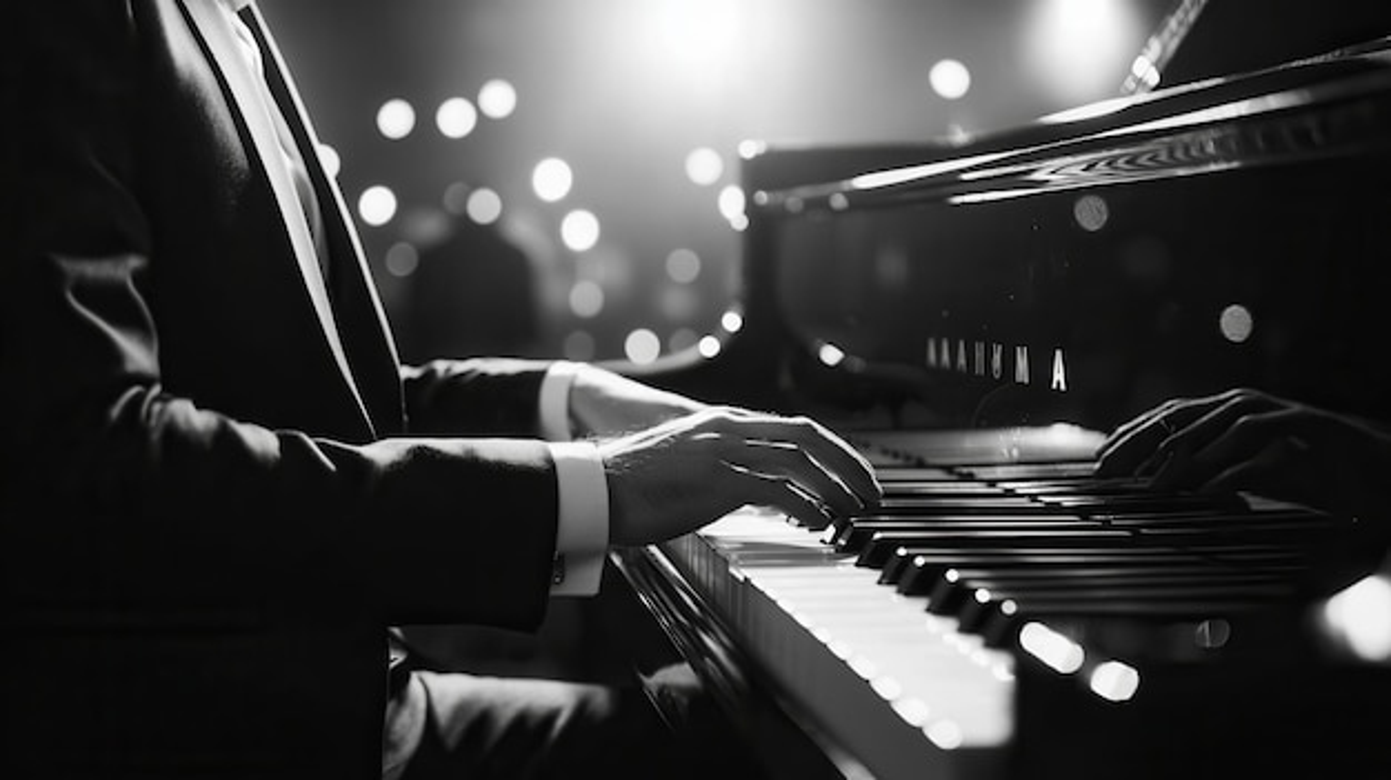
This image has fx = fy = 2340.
Q: Which is further off, the gold lettering on piano at pixel (992, 361) or the white shirt cuff at pixel (581, 518)?
A: gold lettering on piano
